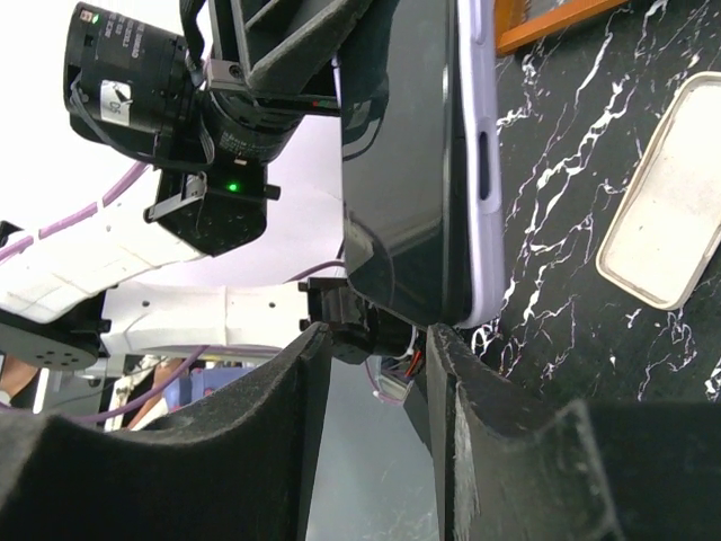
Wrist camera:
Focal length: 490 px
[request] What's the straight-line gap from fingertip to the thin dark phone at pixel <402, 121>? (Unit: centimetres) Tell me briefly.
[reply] About 6.6 centimetres straight-line.
